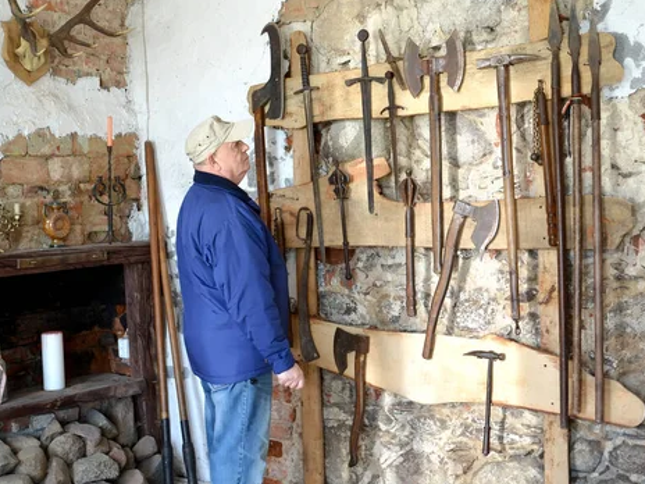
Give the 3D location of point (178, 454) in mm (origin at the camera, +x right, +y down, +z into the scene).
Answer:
(-712, 1050, 4157)

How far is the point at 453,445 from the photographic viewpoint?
3.26 meters

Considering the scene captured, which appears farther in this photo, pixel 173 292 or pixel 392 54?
pixel 173 292

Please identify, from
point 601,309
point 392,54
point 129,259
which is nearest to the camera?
point 601,309

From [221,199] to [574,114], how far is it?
124 cm

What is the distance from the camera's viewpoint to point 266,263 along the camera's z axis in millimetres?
2816

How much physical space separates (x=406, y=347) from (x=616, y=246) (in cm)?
92

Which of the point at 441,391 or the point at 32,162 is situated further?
the point at 32,162

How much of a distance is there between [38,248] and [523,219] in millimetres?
2170

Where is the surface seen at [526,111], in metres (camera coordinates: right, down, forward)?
(0.74, -0.47, 3.00)

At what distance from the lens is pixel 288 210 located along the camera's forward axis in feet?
11.8

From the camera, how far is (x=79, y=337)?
4.20 metres

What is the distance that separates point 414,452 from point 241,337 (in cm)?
98

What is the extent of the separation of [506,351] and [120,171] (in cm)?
215

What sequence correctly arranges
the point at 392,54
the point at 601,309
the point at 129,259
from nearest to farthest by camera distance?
the point at 601,309, the point at 392,54, the point at 129,259

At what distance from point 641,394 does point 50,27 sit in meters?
2.97

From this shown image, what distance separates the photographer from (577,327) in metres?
2.82

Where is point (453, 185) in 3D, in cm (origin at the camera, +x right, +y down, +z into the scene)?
(51, -22, 319)

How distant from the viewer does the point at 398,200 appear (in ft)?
10.8

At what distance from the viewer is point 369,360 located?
134 inches

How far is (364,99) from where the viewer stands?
3.27 meters

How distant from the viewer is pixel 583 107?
113 inches

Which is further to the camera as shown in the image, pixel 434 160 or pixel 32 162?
pixel 32 162
